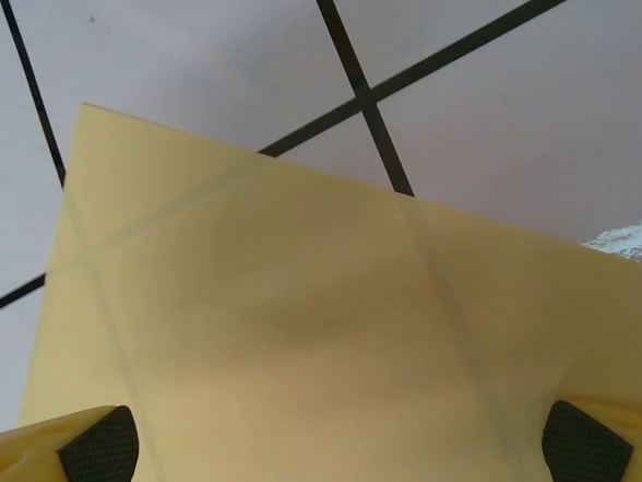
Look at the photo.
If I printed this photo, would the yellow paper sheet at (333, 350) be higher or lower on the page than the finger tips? higher
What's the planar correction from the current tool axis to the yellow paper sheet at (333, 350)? left by 0.2 centimetres and up by 0.4 centimetres
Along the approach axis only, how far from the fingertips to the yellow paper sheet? approx. 2.2 centimetres
